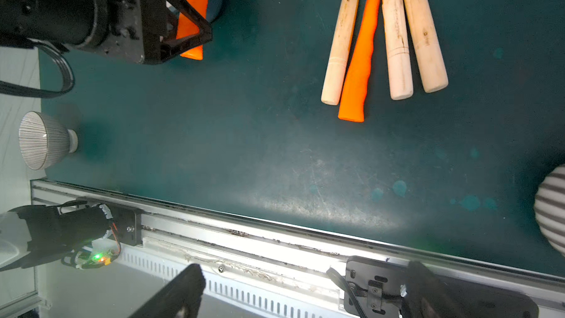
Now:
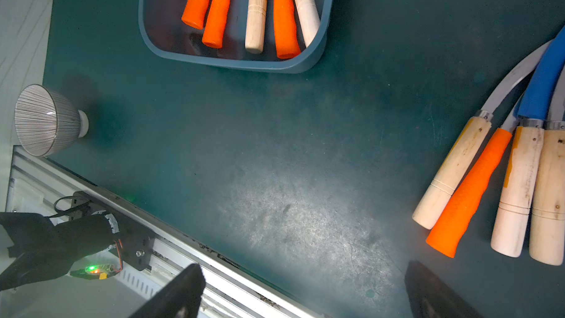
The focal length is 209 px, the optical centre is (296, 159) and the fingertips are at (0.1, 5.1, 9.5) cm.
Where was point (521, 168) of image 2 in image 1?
[389, 15]
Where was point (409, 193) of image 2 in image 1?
[318, 84]
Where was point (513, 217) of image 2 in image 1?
[395, 59]
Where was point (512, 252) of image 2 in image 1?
[403, 91]
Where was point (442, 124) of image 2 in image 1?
[326, 14]
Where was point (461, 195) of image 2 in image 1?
[352, 63]
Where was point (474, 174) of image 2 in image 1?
[359, 41]
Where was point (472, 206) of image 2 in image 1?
[364, 68]
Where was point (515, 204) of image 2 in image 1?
[393, 48]
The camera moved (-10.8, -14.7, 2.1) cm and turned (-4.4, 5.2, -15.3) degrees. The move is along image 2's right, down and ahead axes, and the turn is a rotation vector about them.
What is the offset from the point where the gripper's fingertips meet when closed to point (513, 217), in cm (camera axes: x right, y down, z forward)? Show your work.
In image 1: (395, 59)
Lens distortion: small, but non-square pixels can throw off triangulation
Depth ≈ 21.5 cm
Right of the camera ≈ 22.4 cm
Down from the camera ≈ 5.6 cm
Offset = (right, down, depth) - fingertips = (22.4, 5.6, 21.5) - (0.1, 5.1, 9.5) = (22.3, 0.5, 12.0) cm
Is that point where the fingertips would close? no
